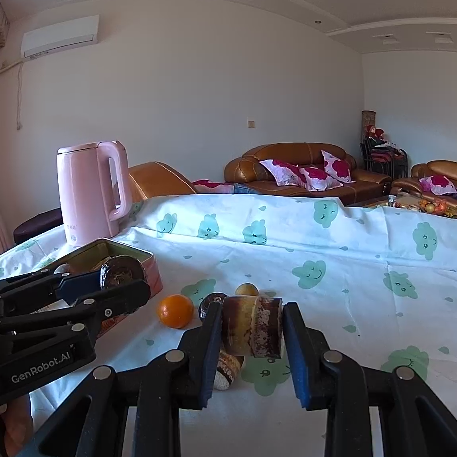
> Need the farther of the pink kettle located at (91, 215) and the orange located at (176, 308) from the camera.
pink kettle
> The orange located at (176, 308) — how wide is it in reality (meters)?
0.035
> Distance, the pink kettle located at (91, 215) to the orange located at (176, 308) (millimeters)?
353
